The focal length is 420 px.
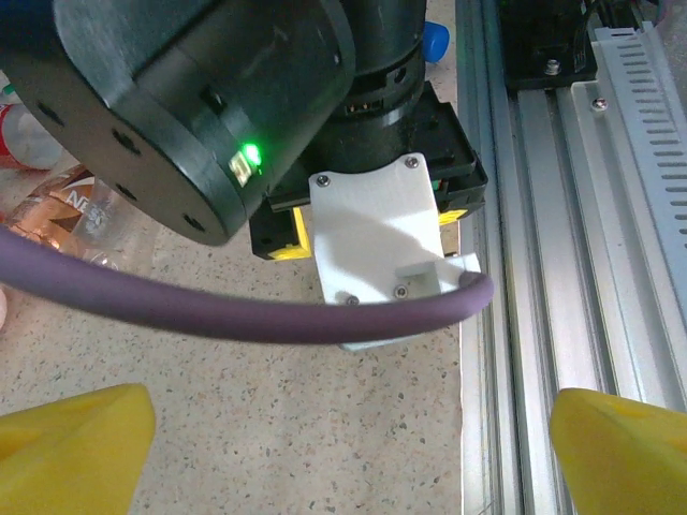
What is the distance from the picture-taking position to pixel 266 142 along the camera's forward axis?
94mm

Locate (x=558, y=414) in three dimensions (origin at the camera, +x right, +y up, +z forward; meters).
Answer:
(0.047, -0.034, 0.090)

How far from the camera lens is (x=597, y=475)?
77mm

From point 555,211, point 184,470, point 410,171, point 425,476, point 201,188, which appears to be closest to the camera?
point 201,188

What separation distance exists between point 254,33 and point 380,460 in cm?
21.6

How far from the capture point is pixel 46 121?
0.091 metres

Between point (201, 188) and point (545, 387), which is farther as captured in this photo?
point (545, 387)

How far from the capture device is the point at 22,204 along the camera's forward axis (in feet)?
1.025

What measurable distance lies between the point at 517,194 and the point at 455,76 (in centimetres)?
14.2

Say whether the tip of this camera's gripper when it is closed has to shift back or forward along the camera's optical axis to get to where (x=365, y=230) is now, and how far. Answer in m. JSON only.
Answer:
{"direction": "forward", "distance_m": 0.074}

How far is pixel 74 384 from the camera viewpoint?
29.0cm

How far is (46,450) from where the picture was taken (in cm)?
6.4

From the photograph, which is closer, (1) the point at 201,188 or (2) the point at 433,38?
(1) the point at 201,188

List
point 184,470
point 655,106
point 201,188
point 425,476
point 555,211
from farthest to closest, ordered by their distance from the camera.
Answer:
point 655,106
point 555,211
point 184,470
point 425,476
point 201,188

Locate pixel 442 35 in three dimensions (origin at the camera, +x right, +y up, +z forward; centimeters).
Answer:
(8.4, 18.7, 35.1)

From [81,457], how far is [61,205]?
0.308 metres

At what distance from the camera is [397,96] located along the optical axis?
151 millimetres

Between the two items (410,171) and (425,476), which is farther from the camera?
(425,476)

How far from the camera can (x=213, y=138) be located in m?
0.083

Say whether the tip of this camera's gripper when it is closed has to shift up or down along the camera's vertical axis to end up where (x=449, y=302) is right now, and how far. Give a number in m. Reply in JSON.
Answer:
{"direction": "up", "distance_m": 0.025}

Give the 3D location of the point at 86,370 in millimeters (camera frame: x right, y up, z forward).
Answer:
(-183, -81, 294)

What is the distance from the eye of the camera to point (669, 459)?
0.201ft

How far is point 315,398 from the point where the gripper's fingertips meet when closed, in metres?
0.169

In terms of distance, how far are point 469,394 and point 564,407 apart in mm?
158

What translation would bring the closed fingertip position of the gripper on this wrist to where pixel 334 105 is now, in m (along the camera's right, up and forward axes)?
(-0.004, 0.076, 0.021)

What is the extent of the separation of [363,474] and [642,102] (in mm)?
337

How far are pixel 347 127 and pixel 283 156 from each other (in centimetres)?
5.9
